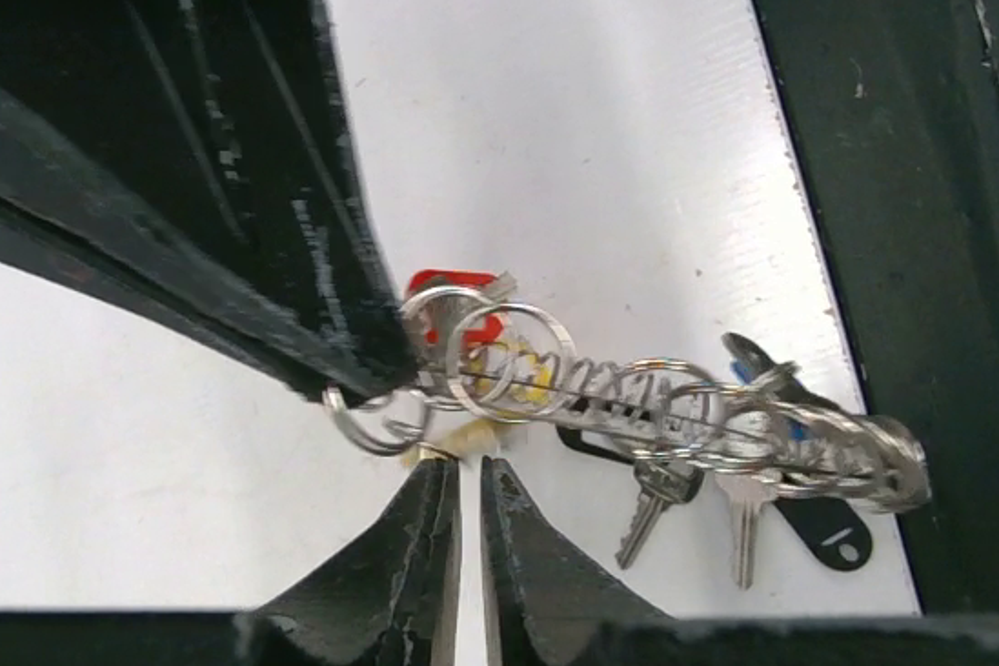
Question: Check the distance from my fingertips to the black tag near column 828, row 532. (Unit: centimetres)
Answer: 17.3 centimetres

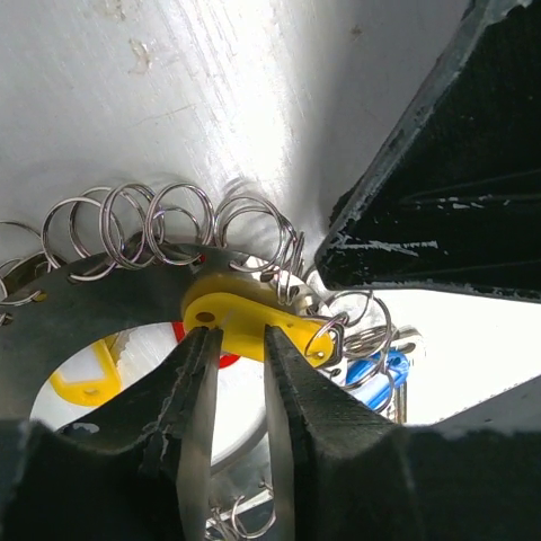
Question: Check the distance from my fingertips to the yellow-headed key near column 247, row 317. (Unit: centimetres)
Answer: 0.9 centimetres

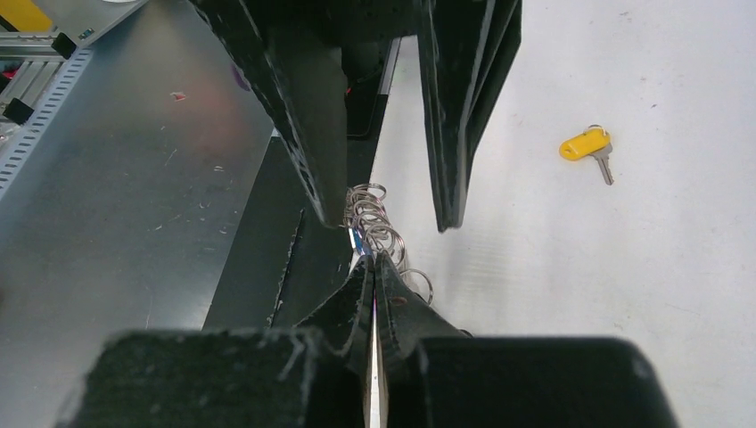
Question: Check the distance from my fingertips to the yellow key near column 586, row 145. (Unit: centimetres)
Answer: 30.6 centimetres

